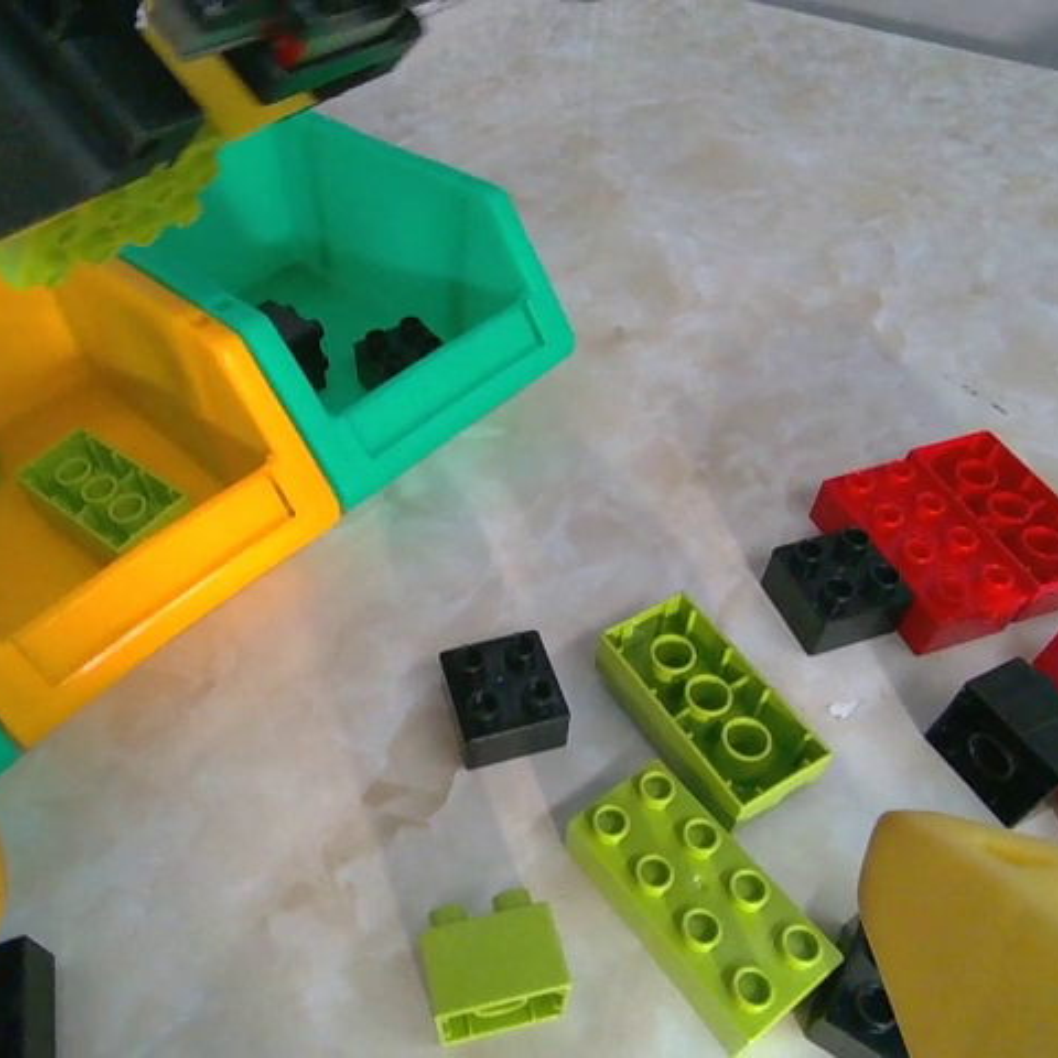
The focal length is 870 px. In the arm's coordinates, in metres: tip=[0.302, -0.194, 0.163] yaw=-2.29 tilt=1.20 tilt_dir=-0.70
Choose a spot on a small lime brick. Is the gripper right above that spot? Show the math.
Small lime brick: pixel (499, 966)
Spot straight below the gripper: below the picture
Offset right in the picture ≈ 0.011 m
Offset up in the picture ≈ 0.023 m
Picture right, in the arm's axes = (cos(yaw), sin(yaw)) = (cos(-2.29), sin(-2.29)) = (-0.659, -0.752)
Picture up, in the arm's axes = (-sin(yaw), cos(yaw)) = (0.752, -0.659)
Move = offset right * picture right + offset up * picture up = 0.011 * (-0.659, -0.752) + 0.023 * (0.752, -0.659) = (0.010, -0.023) m
Goal = tip + move = (0.302, -0.194) + (0.010, -0.023) = (0.312, -0.217) m
Distance to move = sqrt(0.010^2 + (-0.023)^2) = 0.025 m
Lined up (within 0.02 m)? 0.025 >= 0.02, so no
